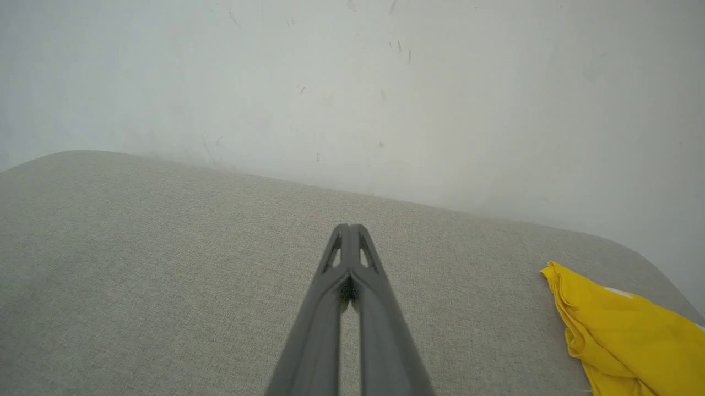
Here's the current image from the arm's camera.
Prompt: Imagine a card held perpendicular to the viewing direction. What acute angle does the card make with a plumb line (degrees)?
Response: 30

